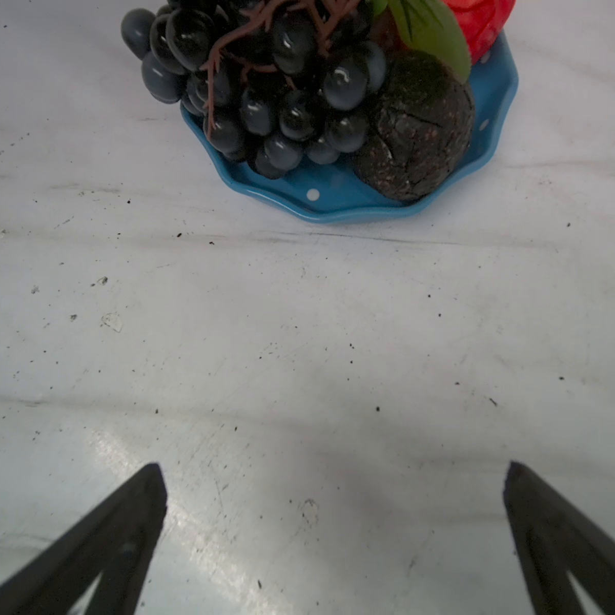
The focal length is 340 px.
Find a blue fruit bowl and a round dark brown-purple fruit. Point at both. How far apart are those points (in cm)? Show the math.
Blue fruit bowl: at (322, 193), depth: about 19.4 cm
Round dark brown-purple fruit: at (422, 114), depth: about 14.3 cm
Offset in the image plane: about 4.6 cm
Depth offset = 19.4 - 14.3 = 5.1 cm
Total distance = sqrt(offset in the image plane^2 + depth offset^2) = sqrt(4.6^2 + 5.1^2) = 6.9 cm
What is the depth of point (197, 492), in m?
0.161
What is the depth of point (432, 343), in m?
0.179
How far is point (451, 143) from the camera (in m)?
0.150
